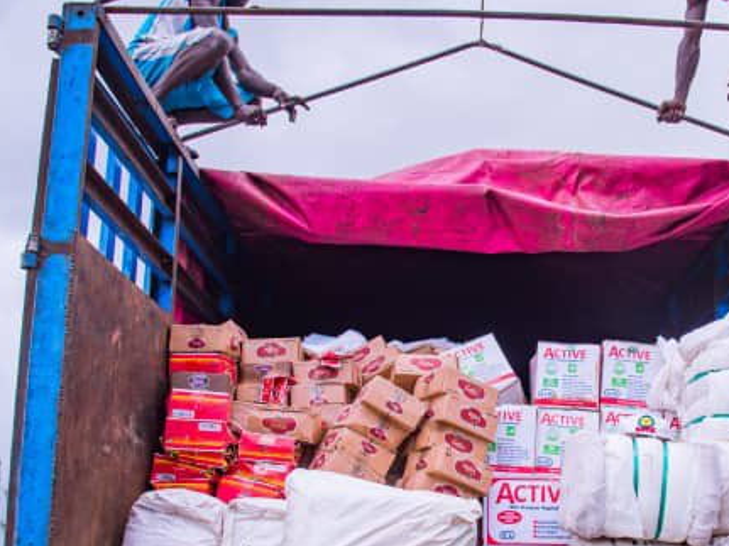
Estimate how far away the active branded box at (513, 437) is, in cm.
395.1
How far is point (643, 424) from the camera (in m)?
4.098
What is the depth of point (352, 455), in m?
3.508
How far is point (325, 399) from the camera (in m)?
3.889
